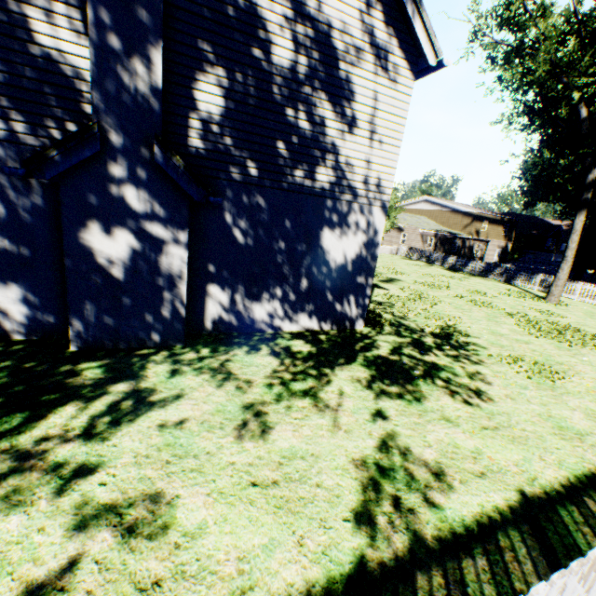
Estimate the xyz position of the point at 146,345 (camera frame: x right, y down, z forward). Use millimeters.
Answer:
(-3120, 989, 6145)

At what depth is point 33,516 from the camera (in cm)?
278

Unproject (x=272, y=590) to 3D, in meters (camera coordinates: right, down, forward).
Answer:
(-0.21, 2.44, 2.48)

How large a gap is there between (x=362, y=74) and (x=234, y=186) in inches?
154

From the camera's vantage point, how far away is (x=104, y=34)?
4527 millimetres

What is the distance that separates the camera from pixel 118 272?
5551mm

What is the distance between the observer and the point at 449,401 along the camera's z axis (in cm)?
570

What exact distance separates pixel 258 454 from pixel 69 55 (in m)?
6.88

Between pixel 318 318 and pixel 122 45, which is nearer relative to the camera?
pixel 122 45

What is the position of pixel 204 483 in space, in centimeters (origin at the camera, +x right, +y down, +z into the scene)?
(-105, 208, 334)

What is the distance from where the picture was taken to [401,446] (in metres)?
4.35

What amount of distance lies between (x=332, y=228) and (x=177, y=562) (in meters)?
6.79

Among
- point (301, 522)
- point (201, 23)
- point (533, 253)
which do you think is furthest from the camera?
point (533, 253)

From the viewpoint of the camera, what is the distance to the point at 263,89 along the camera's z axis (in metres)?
6.10

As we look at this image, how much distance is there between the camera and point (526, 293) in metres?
20.3

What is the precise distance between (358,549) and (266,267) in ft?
18.3

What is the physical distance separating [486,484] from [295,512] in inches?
102

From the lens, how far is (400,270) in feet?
75.6

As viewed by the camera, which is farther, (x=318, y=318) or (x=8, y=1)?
(x=318, y=318)

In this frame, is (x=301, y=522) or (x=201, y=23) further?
(x=201, y=23)

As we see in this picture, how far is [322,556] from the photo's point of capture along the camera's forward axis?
2.79 m

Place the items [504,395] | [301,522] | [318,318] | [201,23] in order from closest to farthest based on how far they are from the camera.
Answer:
[301,522], [201,23], [504,395], [318,318]

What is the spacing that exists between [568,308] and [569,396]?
1414cm
